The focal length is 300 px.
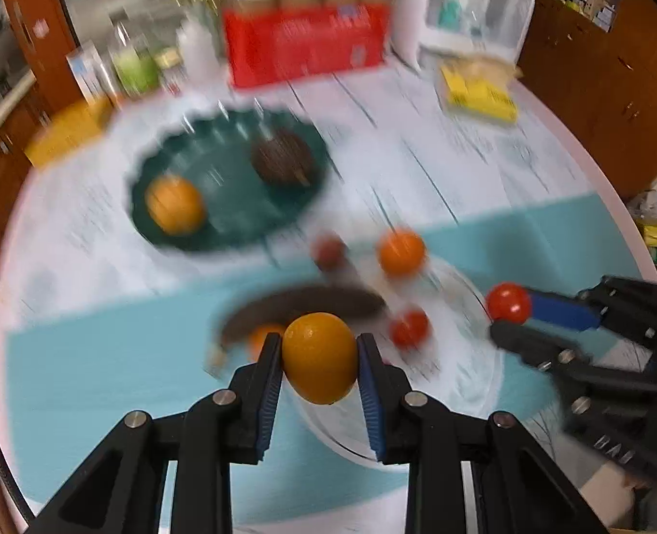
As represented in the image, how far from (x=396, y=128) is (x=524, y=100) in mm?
403

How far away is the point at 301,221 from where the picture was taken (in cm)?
30.1

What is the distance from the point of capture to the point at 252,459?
6.4 cm

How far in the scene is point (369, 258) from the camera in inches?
11.24

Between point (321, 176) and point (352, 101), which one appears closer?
point (321, 176)

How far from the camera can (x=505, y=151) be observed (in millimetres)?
384

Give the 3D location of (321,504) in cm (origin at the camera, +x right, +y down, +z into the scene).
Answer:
(-0.3, 19.2, 18.4)

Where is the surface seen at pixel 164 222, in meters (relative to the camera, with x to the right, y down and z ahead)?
(-0.157, -0.044, 0.253)

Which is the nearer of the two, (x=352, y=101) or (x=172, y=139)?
(x=172, y=139)

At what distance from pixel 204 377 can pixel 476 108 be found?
517 millimetres

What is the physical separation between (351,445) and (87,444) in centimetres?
25.9

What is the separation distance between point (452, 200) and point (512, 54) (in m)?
0.426

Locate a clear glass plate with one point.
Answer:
[476, 307]

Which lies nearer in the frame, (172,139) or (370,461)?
(370,461)

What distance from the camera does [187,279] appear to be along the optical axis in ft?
0.873

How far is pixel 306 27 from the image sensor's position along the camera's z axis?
0.328 metres

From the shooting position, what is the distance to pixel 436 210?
0.317 m

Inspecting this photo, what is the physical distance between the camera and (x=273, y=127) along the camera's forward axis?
0.351m
